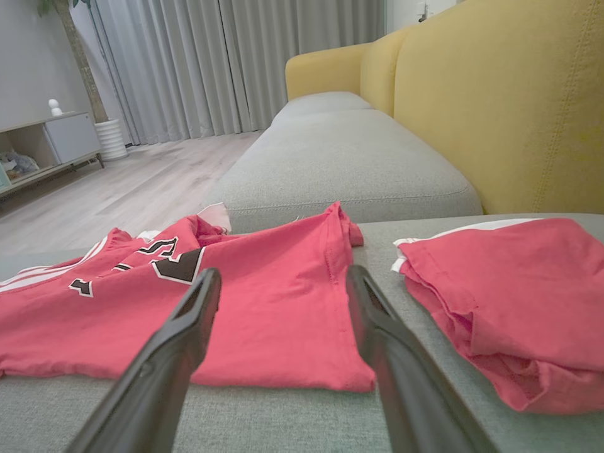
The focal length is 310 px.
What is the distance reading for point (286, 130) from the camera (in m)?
1.14

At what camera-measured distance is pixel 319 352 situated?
197mm

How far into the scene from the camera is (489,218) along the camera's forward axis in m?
0.40

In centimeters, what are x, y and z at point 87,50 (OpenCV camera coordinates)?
(-210.9, -174.3, 298.4)

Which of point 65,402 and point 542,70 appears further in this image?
point 542,70

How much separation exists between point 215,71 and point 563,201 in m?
3.51

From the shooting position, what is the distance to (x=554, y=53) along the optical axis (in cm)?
45.1

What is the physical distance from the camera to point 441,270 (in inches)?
8.89

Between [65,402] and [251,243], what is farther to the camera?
[251,243]

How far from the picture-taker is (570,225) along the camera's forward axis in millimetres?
259

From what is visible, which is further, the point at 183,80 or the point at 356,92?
the point at 183,80

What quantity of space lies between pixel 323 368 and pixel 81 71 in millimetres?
3585

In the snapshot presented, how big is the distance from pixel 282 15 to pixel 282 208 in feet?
10.60

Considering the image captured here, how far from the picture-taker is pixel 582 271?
8.96 inches

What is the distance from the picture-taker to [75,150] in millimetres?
2382

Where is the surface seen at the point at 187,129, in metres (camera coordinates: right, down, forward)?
(-1.314, -1.109, 3.579)

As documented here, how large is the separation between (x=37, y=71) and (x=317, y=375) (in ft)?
11.35

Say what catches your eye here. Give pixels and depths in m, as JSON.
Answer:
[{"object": "yellow backrest", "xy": [537, 107], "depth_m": 0.485}]
